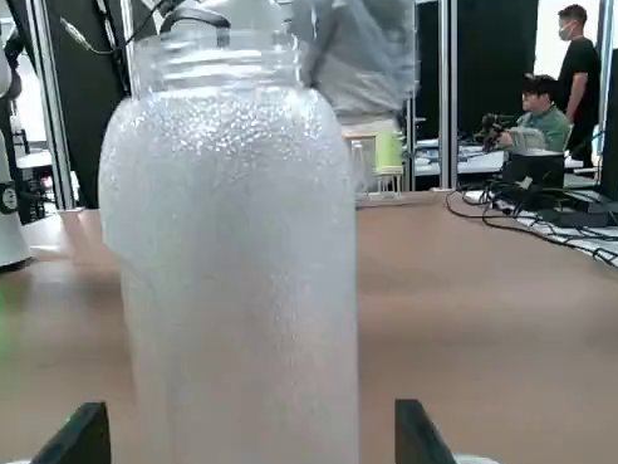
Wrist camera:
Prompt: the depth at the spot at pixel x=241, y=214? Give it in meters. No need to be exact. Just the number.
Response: 0.14

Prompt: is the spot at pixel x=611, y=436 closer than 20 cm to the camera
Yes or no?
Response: no

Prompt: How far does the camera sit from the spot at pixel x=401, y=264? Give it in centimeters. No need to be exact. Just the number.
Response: 75

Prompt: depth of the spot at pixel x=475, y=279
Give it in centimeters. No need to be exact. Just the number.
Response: 67

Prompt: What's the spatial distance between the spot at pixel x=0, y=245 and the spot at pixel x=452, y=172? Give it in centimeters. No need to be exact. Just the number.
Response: 116

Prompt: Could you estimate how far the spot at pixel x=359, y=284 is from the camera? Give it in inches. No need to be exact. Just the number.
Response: 26

